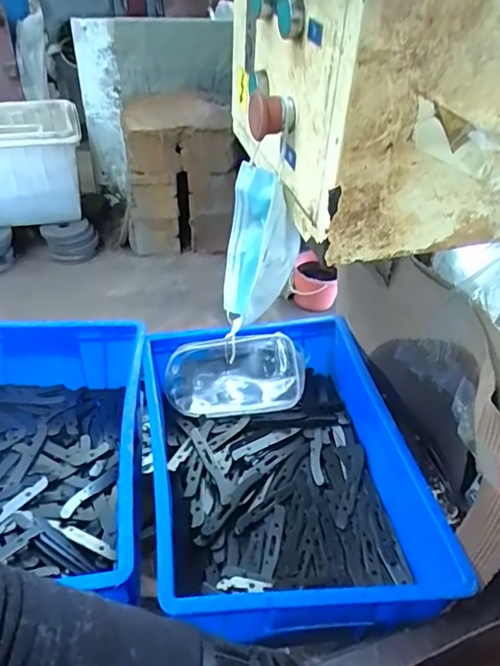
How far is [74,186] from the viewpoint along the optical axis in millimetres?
2272

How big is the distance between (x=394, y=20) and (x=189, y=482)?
530mm

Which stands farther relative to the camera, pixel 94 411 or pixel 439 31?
pixel 94 411

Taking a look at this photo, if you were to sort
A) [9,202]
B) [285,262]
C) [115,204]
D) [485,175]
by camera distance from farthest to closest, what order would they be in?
[115,204] > [9,202] > [285,262] > [485,175]

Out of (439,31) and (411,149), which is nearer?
(439,31)

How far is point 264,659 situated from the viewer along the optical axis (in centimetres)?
29.5

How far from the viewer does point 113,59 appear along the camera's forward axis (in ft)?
6.87

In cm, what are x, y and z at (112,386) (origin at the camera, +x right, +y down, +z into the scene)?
(-22.0, 8.5, 82.8)

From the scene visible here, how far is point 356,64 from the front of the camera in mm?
318

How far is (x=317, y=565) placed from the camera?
0.59 meters

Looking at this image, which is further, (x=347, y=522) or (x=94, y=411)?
(x=94, y=411)

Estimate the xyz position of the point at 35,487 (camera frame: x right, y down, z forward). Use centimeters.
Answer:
(-25.9, 18.6, 62.6)

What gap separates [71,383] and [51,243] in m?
1.51

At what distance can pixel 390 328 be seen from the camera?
647 millimetres

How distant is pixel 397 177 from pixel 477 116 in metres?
0.07

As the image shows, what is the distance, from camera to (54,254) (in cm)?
218.1

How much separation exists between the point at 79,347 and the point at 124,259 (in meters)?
1.41

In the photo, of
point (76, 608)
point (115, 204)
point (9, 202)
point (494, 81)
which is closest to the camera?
point (76, 608)

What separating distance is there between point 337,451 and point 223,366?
200 mm

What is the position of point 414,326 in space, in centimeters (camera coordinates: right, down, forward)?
(18.9, -0.8, 59.7)

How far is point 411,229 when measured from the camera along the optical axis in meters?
0.42

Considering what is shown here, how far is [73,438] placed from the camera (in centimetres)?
72.2

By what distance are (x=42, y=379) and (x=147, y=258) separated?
1424 mm
